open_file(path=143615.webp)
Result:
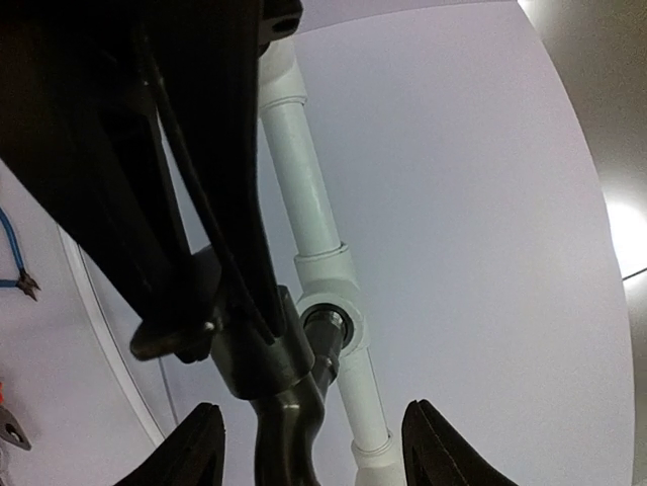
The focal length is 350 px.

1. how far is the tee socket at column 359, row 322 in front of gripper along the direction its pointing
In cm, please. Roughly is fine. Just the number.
8
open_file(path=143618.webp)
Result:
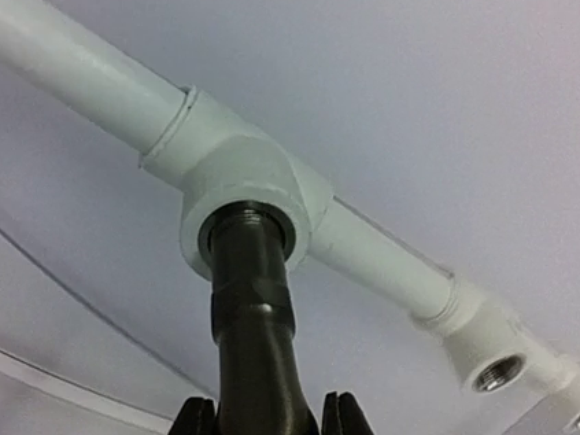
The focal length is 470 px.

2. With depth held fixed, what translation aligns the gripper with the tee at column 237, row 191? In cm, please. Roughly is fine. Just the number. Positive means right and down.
(-1, -3)
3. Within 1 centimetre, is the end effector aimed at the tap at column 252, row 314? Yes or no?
no
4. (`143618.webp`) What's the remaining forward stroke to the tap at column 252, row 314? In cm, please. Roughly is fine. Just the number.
1
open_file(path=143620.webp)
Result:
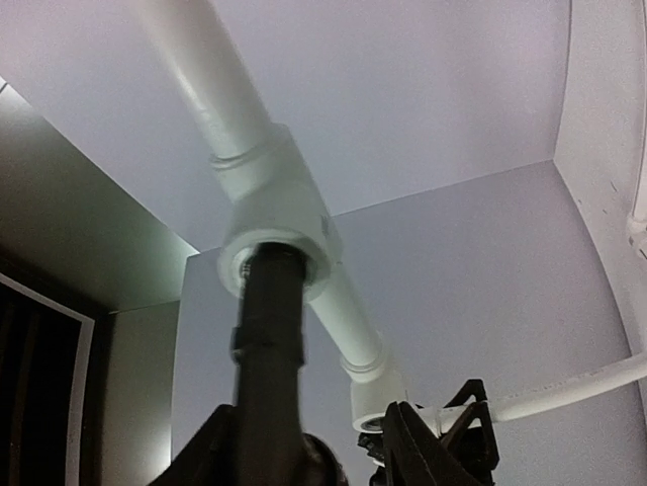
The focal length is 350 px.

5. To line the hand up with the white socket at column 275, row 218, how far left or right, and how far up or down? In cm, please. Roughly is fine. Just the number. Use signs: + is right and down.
(-1, -5)
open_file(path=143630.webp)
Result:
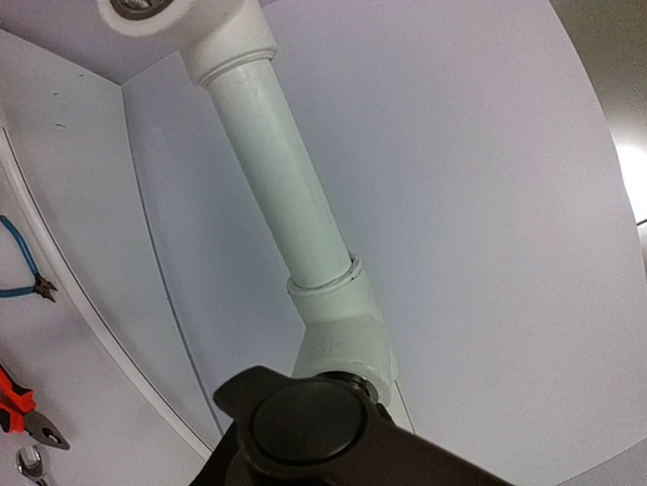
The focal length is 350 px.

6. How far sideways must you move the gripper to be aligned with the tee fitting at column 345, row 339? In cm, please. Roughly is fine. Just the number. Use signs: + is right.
1
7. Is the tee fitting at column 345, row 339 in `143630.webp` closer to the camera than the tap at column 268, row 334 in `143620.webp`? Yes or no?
no
